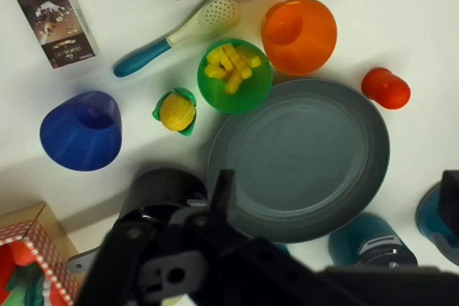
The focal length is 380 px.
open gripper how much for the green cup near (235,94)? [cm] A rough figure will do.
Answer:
8 centimeters wide.
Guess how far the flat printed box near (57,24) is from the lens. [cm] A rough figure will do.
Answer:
About 39 centimeters from the camera.
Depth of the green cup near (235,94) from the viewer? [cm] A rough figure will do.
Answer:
I'd say 43 centimeters.
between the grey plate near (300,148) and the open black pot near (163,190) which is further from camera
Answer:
the grey plate
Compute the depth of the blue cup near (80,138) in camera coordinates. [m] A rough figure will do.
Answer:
About 0.44 meters.
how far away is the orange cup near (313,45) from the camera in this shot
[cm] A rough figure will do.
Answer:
Its depth is about 43 centimeters.
